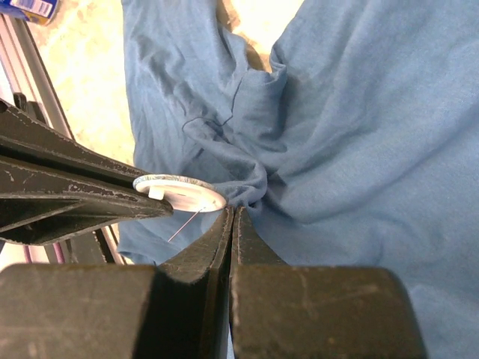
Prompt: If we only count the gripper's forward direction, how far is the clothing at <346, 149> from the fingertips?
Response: The clothing at <346, 149>: 41 mm.

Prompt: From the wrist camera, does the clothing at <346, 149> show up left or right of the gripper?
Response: It's right for the clothing at <346, 149>.

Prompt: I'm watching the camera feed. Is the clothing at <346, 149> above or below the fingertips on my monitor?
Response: The clothing at <346, 149> appears above the fingertips in the picture.

